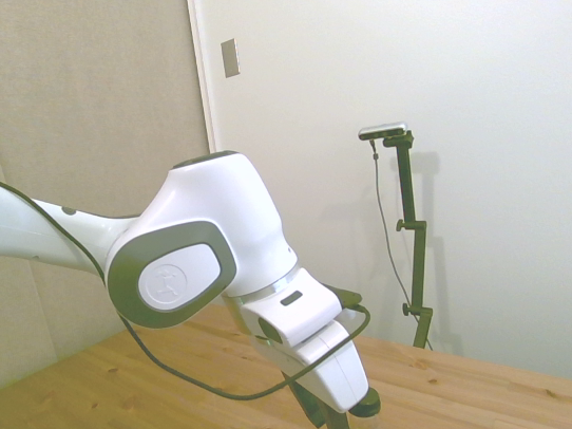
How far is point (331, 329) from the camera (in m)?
0.365
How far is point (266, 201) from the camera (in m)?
0.380
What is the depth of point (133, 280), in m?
0.332
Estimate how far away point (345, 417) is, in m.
0.442
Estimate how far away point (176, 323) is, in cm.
35.9
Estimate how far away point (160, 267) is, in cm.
33.5
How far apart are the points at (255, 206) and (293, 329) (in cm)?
11.3
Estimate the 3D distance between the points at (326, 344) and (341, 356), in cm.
1.7
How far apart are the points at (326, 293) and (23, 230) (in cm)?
29.7
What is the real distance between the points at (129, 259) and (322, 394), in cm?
21.4
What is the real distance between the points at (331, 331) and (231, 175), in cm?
16.3
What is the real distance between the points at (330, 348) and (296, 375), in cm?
8.8
